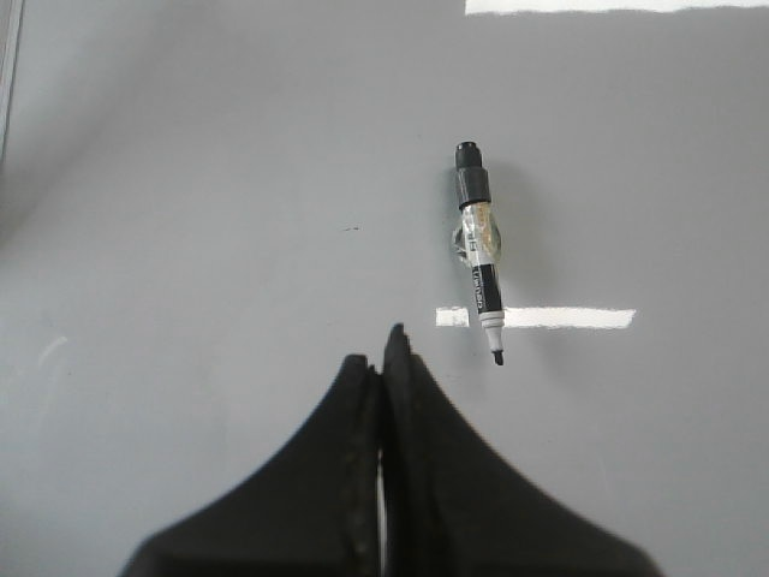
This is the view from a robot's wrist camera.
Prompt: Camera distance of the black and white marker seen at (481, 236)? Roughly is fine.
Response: 0.35 m

